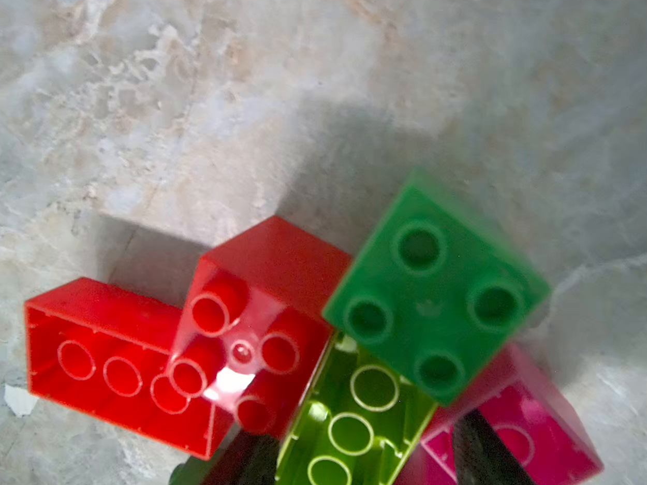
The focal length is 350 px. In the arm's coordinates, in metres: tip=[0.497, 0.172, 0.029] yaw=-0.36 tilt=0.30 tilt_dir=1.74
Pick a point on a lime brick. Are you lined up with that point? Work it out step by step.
Lime brick: at (338, 467)
Where the gripper would land: (359, 424)
Gap right in the image ≈ -0.005 m
Gap up in the image ≈ -0.005 m
Image right, in the arm's axes = (cos(yaw), sin(yaw)) = (cos(-0.36), sin(-0.36)) = (0.936, -0.352)
Image up, in the arm's axes = (-sin(yaw), cos(yaw)) = (0.352, 0.936)
Move = gap right * image right + gap up * image up = -0.005 * (0.936, -0.352) + (-0.005) * (0.352, 0.936) = (-0.006, -0.003) m
Goal = tip + move = (0.497, 0.172) + (-0.006, -0.003) = (0.491, 0.169) m
Distance to move = sqrt((-0.006)^2 + (-0.003)^2) = 0.007 m
Lined up (within 0.02 m)? 0.007 < 0.02, so yes
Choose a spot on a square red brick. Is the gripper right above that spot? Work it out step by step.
Square red brick: at (255, 327)
Where the gripper would land: (359, 424)
Gap right in the image ≈ -0.024 m
Gap up in the image ≈ 0.029 m
Image right, in the arm's axes = (cos(yaw), sin(yaw)) = (cos(-0.36), sin(-0.36)) = (0.936, -0.352)
Image up, in the arm's axes = (-sin(yaw), cos(yaw)) = (0.352, 0.936)
Move = gap right * image right + gap up * image up = -0.024 * (0.936, -0.352) + 0.029 * (0.352, 0.936) = (-0.012, 0.036) m
Goal = tip + move = (0.497, 0.172) + (-0.012, 0.036) = (0.485, 0.208) m
Distance to move = sqrt((-0.012)^2 + 0.036^2) = 0.038 m
Lined up (within 0.02 m)? 0.038 >= 0.02, so no
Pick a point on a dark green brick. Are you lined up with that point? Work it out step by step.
Dark green brick: at (437, 289)
Where the gripper would land: (359, 424)
Gap right in the image ≈ 0.017 m
Gap up in the image ≈ 0.046 m
Image right, in the arm's axes = (cos(yaw), sin(yaw)) = (cos(-0.36), sin(-0.36)) = (0.936, -0.352)
Image up, in the arm's axes = (-sin(yaw), cos(yaw)) = (0.352, 0.936)
Move = gap right * image right + gap up * image up = 0.017 * (0.936, -0.352) + 0.046 * (0.352, 0.936) = (0.032, 0.037) m
Goal = tip + move = (0.497, 0.172) + (0.032, 0.037) = (0.529, 0.209) m
Distance to move = sqrt(0.032^2 + 0.037^2) = 0.049 m
Lined up (within 0.02 m)? 0.049 >= 0.02, so no
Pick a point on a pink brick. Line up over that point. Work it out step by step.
Pink brick: at (523, 434)
Where the gripper would land: (359, 424)
Gap right in the image ≈ 0.041 m
Gap up in the image ≈ 0.005 m, ignoring height (the point only appears below the landing spot because of the viewpoint)
Image right, in the arm's axes = (cos(yaw), sin(yaw)) = (cos(-0.36), sin(-0.36)) = (0.936, -0.352)
Image up, in the arm's axes = (-sin(yaw), cos(yaw)) = (0.352, 0.936)
Move = gap right * image right + gap up * image up = 0.041 * (0.936, -0.352) + 0.005 * (0.352, 0.936) = (0.040, -0.010) m
Goal = tip + move = (0.497, 0.172) + (0.040, -0.010) = (0.537, 0.162) m
Distance to move = sqrt(0.040^2 + (-0.010)^2) = 0.041 m
Already lined up (within 0.02 m)? 0.041 >= 0.02, so no
